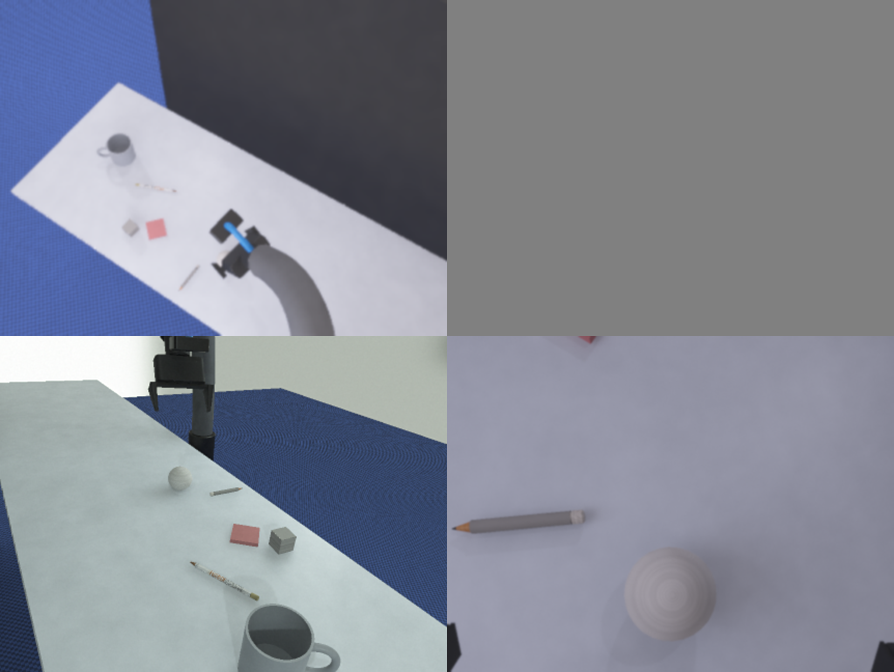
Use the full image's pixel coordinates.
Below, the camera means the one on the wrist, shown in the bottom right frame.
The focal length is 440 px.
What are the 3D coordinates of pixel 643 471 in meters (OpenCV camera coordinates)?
(-0.019, -0.023, 0.311)

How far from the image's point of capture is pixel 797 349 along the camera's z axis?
33.0 centimetres

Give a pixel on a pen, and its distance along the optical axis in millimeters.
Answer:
(523, 521), 293 millimeters

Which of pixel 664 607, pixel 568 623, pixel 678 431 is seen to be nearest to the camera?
pixel 664 607

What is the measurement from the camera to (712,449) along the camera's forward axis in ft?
1.035

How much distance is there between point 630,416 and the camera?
1.042ft

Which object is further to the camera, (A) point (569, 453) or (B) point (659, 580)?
(A) point (569, 453)

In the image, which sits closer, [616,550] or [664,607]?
[664,607]

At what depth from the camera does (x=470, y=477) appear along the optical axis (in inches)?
12.07

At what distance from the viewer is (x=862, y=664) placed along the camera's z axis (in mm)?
295

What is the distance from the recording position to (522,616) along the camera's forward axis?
29.2 centimetres

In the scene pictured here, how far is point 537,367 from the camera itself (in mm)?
321

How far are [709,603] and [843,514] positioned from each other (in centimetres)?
12.6

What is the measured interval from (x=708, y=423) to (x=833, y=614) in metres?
0.160

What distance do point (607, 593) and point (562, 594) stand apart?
1.18 inches

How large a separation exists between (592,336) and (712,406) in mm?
102

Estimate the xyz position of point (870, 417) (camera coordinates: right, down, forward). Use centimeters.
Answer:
(14.8, -6.4, 32.3)

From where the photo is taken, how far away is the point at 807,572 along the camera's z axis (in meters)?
0.303
